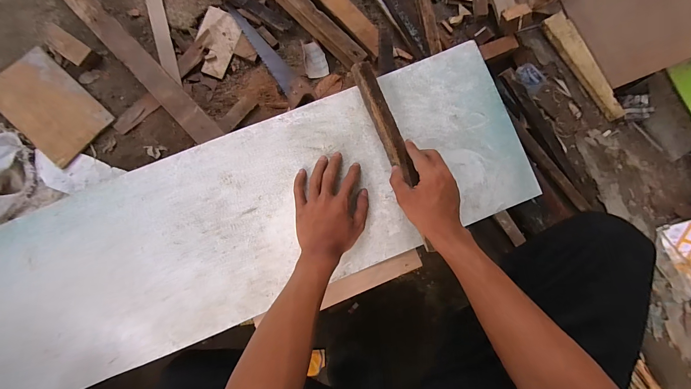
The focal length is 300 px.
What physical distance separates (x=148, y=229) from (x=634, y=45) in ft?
3.796

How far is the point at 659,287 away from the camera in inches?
30.40

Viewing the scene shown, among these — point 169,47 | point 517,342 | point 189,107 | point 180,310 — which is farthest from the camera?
point 169,47

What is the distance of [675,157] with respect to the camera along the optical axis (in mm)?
827

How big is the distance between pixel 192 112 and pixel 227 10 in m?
0.329

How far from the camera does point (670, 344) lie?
76.6 cm

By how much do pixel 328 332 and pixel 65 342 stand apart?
478 millimetres

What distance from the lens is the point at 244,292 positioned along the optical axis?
46.3 centimetres

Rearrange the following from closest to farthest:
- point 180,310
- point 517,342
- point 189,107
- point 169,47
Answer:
point 517,342
point 180,310
point 189,107
point 169,47

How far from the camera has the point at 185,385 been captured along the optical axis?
0.486 meters

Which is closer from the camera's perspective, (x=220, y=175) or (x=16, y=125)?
(x=220, y=175)

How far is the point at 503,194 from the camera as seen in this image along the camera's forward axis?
0.494 m

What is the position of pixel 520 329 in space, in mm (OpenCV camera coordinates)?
(188, 145, 325)

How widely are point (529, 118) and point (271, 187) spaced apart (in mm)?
681

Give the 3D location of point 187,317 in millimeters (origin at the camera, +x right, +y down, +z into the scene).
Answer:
(-241, 187, 458)

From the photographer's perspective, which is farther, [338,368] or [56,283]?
[338,368]

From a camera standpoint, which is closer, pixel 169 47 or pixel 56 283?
pixel 56 283

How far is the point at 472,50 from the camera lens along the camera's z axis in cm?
50.7

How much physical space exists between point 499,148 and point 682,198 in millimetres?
710

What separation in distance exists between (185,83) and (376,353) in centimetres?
81.3

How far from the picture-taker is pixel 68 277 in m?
0.467

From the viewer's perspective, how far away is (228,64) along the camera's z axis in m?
0.797

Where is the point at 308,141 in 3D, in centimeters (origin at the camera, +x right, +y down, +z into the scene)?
(-5.9, -8.6, 48.9)
